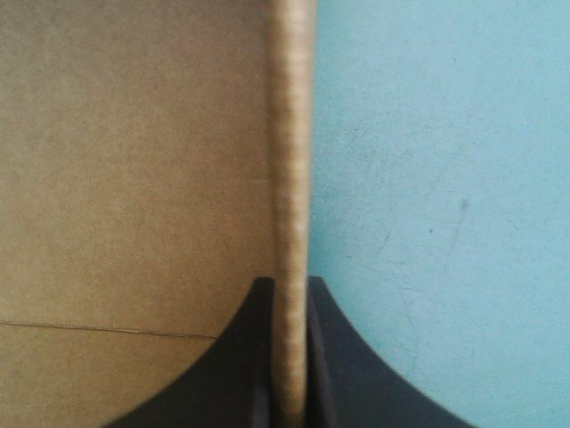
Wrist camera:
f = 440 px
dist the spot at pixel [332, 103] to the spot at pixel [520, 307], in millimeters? I'd say 243 mm.
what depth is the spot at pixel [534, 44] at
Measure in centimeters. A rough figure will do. I'd estimate 43 cm.
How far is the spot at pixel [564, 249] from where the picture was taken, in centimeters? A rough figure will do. The spot at pixel [564, 249] sits about 38 cm away.
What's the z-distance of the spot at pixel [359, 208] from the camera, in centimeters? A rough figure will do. Around 40 cm.
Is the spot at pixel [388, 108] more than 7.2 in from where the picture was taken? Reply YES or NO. YES
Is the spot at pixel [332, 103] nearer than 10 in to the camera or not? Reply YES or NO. NO
